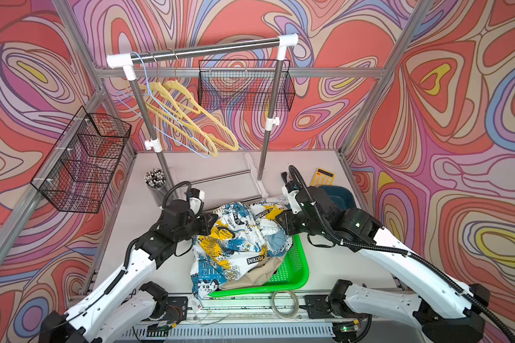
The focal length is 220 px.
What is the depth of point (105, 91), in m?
0.95
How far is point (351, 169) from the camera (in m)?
1.20
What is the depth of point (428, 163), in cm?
72.4
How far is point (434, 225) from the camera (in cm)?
70.4
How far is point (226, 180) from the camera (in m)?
1.08
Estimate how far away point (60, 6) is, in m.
0.72
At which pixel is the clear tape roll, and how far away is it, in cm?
(274, 309), 73.2 cm
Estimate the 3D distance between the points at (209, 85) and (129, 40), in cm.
34.5
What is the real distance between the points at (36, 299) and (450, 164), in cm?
127.1
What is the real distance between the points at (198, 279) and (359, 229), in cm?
49.2
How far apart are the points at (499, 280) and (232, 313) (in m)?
0.72
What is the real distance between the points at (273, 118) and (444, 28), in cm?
57.6
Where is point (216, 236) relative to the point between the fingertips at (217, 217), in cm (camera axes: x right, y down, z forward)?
-0.2, 5.8, -3.4
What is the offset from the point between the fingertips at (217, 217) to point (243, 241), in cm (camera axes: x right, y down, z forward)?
8.8, 7.8, -1.5
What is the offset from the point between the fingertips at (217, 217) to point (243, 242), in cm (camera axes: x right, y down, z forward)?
9.0, 8.8, -0.3
